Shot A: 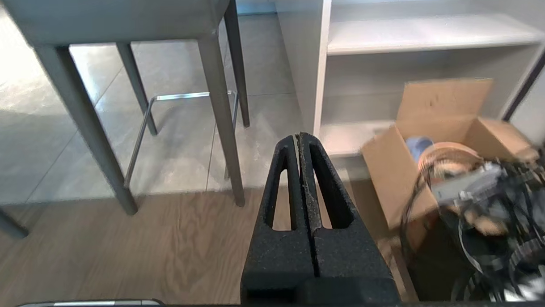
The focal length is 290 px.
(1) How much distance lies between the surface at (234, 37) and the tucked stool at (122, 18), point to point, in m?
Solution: 0.48
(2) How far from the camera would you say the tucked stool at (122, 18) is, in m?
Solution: 0.55
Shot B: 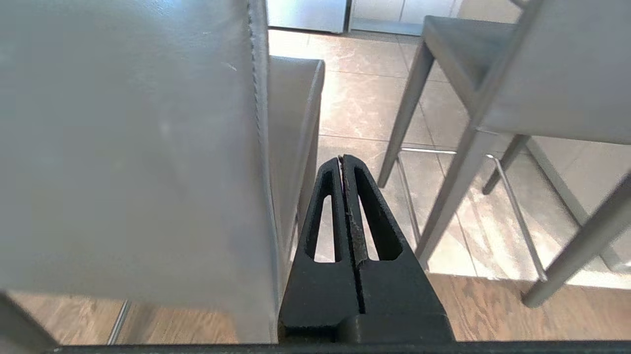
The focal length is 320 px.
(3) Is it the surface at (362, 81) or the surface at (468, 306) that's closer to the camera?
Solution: surface at (468, 306)
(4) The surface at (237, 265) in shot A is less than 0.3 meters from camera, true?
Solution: no
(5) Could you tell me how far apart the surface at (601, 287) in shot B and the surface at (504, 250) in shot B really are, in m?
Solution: 0.27
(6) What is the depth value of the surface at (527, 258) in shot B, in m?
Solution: 0.99
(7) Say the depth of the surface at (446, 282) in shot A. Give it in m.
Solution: 0.57
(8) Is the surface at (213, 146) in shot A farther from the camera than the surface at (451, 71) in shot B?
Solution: yes
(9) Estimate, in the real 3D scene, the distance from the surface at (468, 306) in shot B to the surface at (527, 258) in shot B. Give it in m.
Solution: 0.29
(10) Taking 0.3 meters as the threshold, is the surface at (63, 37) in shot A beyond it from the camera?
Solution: yes
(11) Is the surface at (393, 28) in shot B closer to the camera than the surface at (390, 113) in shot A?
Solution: no
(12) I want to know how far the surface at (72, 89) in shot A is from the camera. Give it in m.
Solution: 0.66
